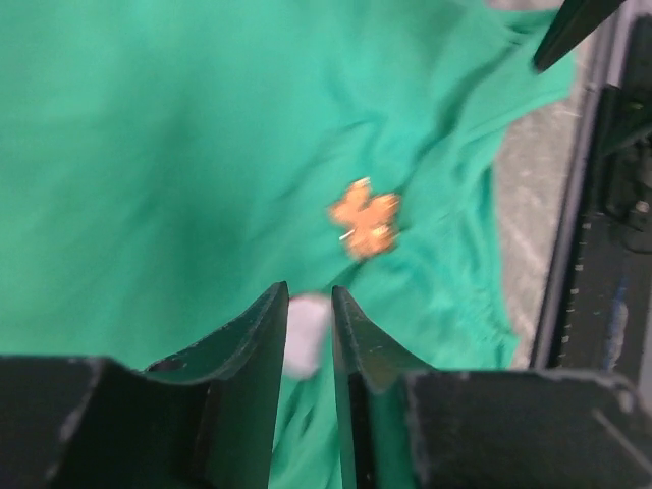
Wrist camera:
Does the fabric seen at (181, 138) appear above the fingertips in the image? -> yes
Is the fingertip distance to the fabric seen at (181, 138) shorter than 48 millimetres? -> no
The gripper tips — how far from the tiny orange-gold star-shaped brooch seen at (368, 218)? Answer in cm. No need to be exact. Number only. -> 10
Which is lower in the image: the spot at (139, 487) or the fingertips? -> the spot at (139, 487)
